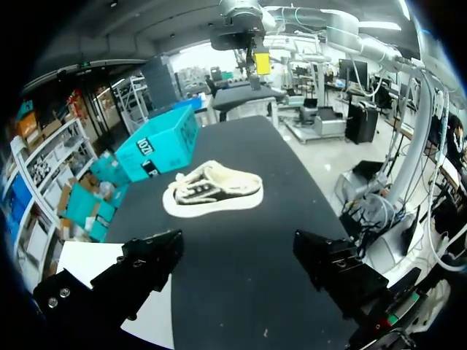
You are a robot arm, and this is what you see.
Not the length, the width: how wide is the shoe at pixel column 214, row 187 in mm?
About 118 millimeters.
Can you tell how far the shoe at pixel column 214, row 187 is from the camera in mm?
About 315 millimeters.
